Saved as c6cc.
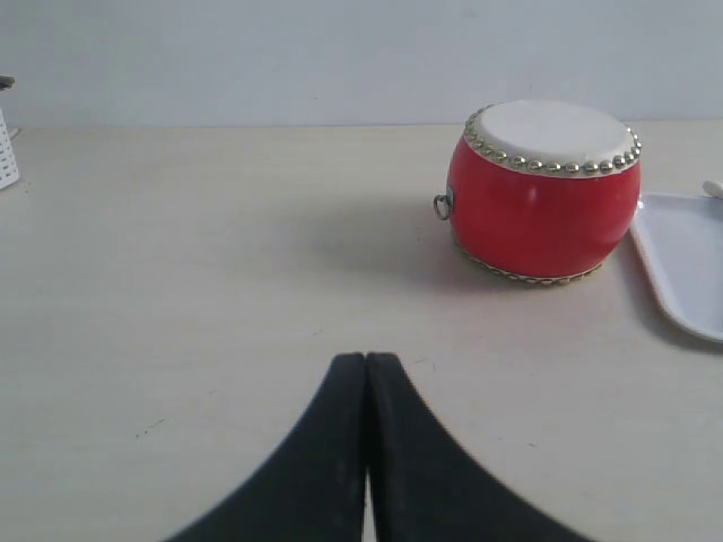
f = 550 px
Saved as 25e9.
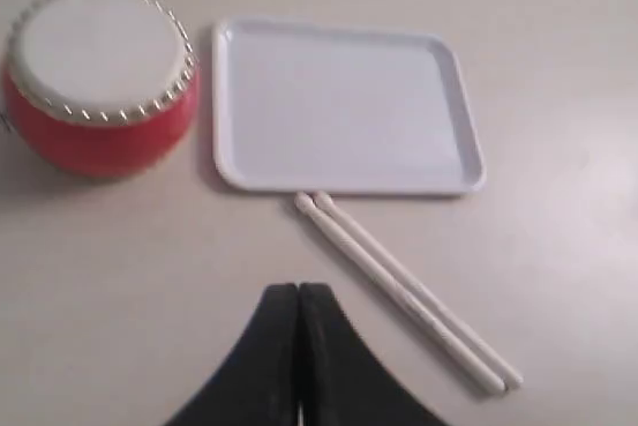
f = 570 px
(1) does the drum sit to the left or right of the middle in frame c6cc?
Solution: Right
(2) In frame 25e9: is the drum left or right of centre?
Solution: Left
